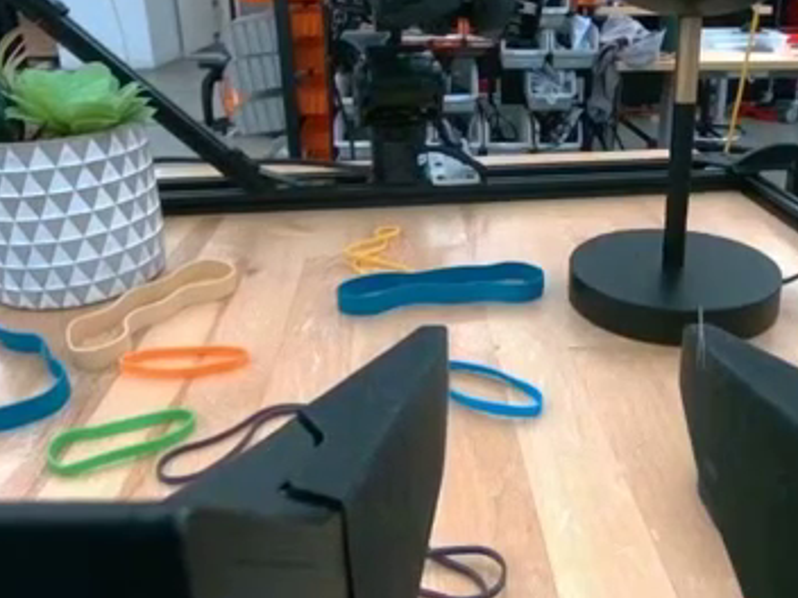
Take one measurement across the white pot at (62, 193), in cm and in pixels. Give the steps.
True span ≈ 12.1 cm
Opposite edges: (53, 141), (65, 306)
Apparent span = √((65 − 53)² + (306 − 141)²) = 165 px
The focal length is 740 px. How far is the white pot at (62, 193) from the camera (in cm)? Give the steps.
Distance from the camera = focal length × true span ÷ apparent span = 740 × 12.1 ÷ 165 = 54.3 cm
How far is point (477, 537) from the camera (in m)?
0.318
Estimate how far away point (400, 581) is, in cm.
7.8
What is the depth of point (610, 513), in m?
0.331
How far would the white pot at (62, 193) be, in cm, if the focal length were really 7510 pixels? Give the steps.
Distance from the camera = focal length × true span ÷ apparent span = 7510 × 12.1 ÷ 165 = 550.7 cm
